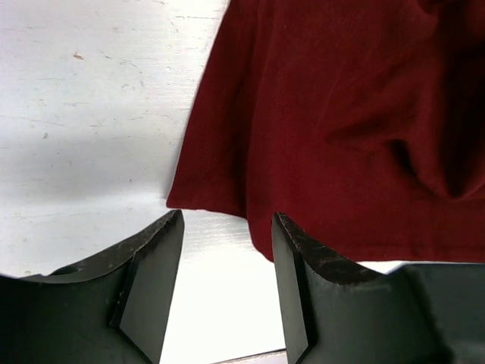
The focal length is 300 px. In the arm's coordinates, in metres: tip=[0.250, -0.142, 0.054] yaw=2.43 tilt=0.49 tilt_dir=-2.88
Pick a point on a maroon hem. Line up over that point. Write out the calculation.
Maroon hem: at (318, 113)
Spot straight below the gripper: (211, 186)
Gap right in the picture ≈ 0.056 m
Gap up in the picture ≈ 0.044 m
Picture right, in the arm's axes = (cos(yaw), sin(yaw)) = (cos(2.43), sin(2.43)) = (-0.757, 0.653)
Picture up, in the arm's axes = (-sin(yaw), cos(yaw)) = (-0.653, -0.757)
Move = gap right · picture right + gap up · picture up = 0.056 · (-0.757, 0.653) + 0.044 · (-0.653, -0.757) = (-0.071, 0.003) m
New position = tip + move = (0.250, -0.142) + (-0.071, 0.003) = (0.179, -0.139) m
Length of the move = √((-0.071)² + 0.003²) = 0.071 m
Already lined up (within 0.02 m)? 0.071 ≥ 0.02, so no
